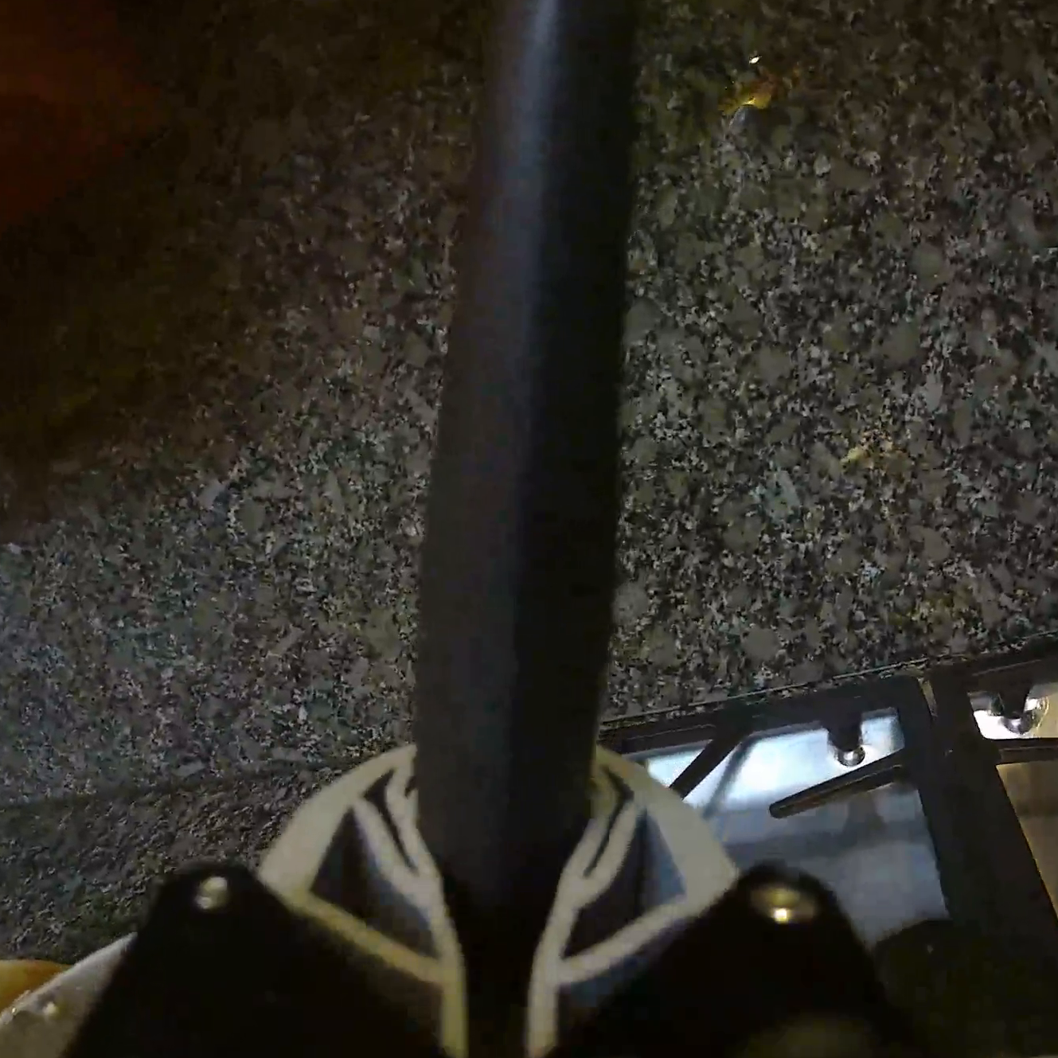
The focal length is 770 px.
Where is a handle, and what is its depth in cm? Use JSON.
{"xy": [525, 472], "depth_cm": 7.8}
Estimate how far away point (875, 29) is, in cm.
35.2
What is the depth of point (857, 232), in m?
0.384
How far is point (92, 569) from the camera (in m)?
0.589
